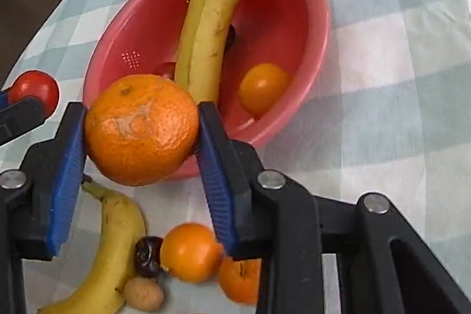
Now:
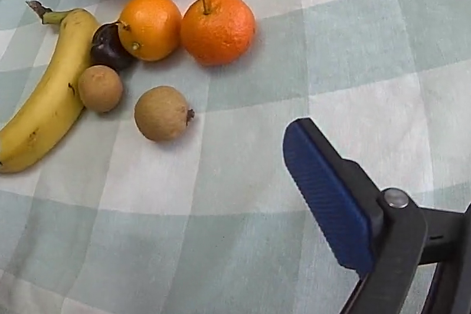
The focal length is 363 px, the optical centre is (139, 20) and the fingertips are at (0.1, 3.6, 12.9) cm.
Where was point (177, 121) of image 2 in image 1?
out of view
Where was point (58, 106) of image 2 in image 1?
[106, 303]
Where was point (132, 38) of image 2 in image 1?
[174, 269]
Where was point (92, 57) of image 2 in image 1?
[135, 266]
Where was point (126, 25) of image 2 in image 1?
[167, 257]
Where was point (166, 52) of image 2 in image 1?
[205, 277]
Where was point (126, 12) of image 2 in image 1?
[168, 246]
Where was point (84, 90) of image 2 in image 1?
[130, 298]
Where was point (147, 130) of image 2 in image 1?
out of view
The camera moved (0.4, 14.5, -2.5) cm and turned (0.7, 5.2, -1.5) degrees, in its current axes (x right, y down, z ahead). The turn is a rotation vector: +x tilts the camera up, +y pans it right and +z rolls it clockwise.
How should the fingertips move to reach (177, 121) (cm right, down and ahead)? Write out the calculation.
In image 1: out of view, so can't triangulate
Depth by eye ≈ 16.7 cm
Right of the camera ≈ 1.8 cm
Down from the camera ≈ 4.8 cm
From the fingertips = (right, down, depth) - fingertips = (1.8, 4.8, 16.7) - (0.1, 3.6, 12.9) = (1.7, 1.2, 3.8) cm
Between the fingers? no
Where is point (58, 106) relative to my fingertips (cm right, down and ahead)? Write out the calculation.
In image 1: (106, 303)
Lens distortion: too large to triangulate
Depth by eye ≈ 21.4 cm
Right of the camera ≈ -5.0 cm
Down from the camera ≈ 5.3 cm
From the fingertips = (right, down, depth) - fingertips = (-5.0, 5.3, 21.4) - (0.1, 3.6, 12.9) = (-5.1, 1.7, 8.5) cm
Between the fingers? no
